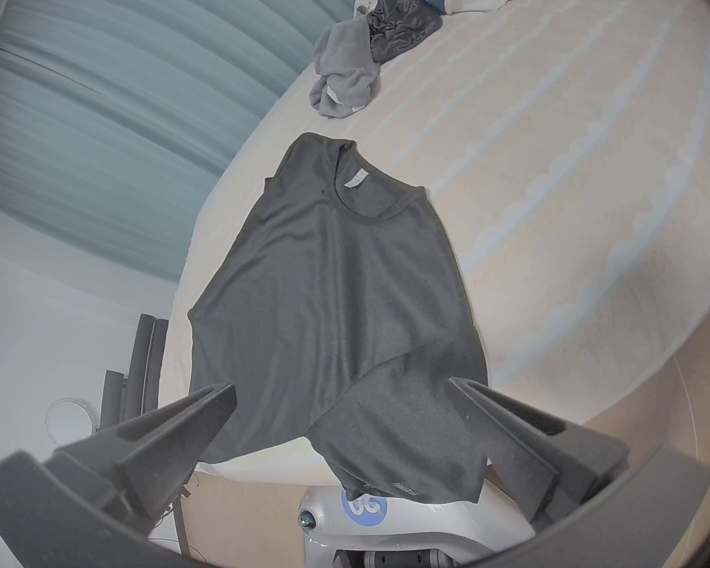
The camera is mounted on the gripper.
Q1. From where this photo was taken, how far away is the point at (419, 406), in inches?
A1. around 6in

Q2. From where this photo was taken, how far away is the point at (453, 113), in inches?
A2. around 8in

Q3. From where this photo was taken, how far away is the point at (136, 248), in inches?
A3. around 65in

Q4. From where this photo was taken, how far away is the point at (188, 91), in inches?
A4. around 36in

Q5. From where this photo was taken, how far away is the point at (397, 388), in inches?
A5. around 6in

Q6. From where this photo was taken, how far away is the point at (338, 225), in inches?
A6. around 11in

